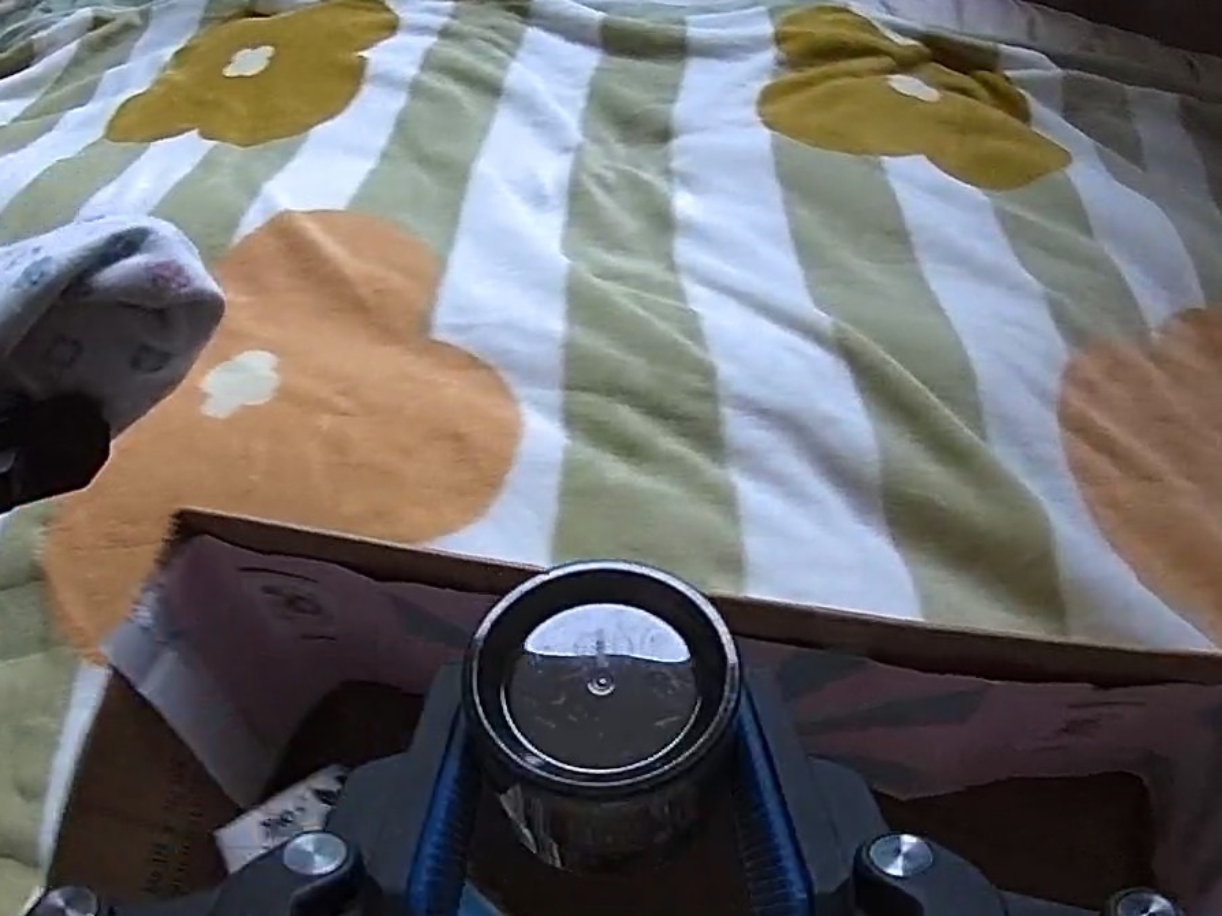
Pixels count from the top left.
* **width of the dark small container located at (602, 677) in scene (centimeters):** 3.2
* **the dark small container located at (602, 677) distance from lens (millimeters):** 104
